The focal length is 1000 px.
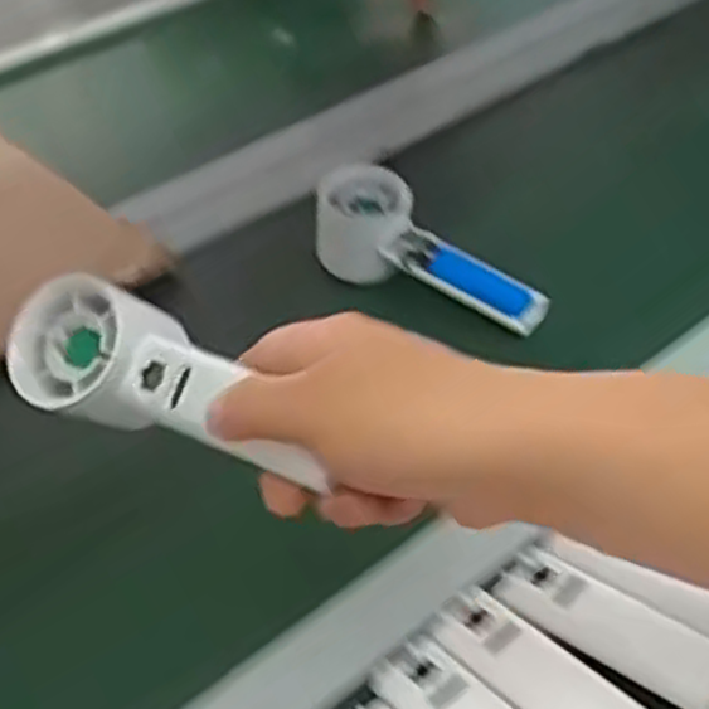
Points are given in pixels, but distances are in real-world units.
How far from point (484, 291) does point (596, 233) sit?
45.4 centimetres

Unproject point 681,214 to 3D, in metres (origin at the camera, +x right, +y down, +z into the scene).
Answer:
(0.329, -0.140, 0.984)

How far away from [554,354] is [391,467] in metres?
0.753

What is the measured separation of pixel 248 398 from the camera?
368 mm

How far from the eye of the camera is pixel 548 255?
3.458 feet

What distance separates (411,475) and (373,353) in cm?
4.5

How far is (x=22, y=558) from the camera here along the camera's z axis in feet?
2.437

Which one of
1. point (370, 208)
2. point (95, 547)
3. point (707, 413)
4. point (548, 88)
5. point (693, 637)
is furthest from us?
point (548, 88)

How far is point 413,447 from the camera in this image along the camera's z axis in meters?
0.338

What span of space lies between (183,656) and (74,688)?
8.1cm

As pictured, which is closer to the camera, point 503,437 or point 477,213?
point 503,437

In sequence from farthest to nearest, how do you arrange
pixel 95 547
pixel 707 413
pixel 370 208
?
pixel 95 547 → pixel 370 208 → pixel 707 413

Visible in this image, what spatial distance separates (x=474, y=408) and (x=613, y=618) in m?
0.153

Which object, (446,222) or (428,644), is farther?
(446,222)

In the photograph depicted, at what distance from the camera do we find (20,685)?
71.5 centimetres

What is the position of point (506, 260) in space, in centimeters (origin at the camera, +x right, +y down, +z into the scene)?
(16.4, -10.2, 106.6)

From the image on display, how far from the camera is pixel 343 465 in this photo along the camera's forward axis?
34.6 centimetres

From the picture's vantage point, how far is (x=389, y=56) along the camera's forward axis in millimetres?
1082

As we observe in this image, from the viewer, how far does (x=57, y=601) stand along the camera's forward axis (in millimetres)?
746

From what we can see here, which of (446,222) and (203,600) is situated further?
(446,222)

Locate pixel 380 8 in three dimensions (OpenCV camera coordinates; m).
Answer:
(0.028, -0.359, 1.034)

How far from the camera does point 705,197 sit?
0.966 meters

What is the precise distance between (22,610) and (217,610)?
144 mm
